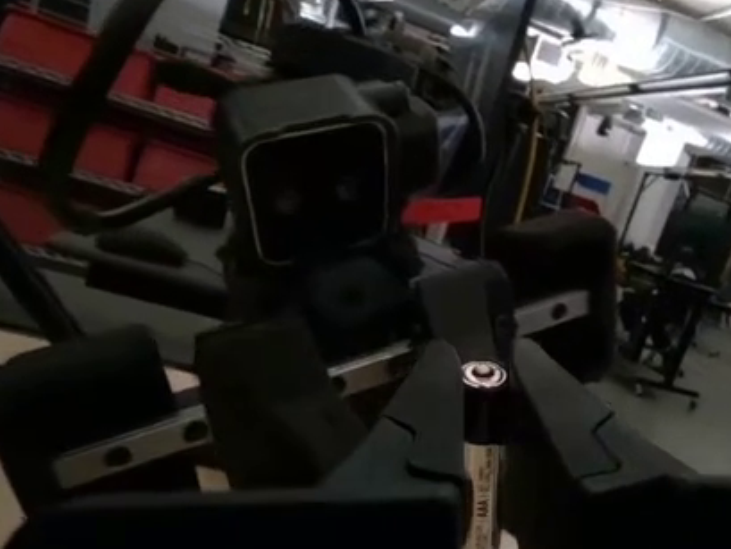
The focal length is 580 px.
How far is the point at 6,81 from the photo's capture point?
7.082 ft

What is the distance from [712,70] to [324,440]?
4.888 meters

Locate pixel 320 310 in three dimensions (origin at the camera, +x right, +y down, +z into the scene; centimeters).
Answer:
(-1.3, 1.1, 17.9)

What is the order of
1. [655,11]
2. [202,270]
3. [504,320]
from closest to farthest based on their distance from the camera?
1. [504,320]
2. [202,270]
3. [655,11]

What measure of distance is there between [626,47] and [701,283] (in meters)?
1.803

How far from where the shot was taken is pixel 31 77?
84.57 inches

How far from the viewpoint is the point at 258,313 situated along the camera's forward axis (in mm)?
192

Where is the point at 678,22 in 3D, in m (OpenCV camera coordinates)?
(2.276, -1.835, 4.015)

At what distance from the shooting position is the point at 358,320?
0.180 meters

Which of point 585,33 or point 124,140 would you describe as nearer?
point 124,140

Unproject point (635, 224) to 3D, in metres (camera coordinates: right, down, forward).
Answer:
(2.299, -0.424, 4.768)

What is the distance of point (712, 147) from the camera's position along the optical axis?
4.614m

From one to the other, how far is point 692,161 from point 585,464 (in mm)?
5438

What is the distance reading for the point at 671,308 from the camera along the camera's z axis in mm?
4050

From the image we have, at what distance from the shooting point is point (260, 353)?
152mm

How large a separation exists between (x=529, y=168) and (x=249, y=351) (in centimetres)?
110.6

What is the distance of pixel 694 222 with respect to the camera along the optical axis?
458.9cm

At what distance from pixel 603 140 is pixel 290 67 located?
5215mm

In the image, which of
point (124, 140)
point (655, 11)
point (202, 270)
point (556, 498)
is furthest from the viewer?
point (655, 11)

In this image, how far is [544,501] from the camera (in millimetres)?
70

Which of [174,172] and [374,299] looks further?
[174,172]

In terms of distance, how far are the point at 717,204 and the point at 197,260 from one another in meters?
4.838

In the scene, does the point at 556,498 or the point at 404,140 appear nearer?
the point at 556,498
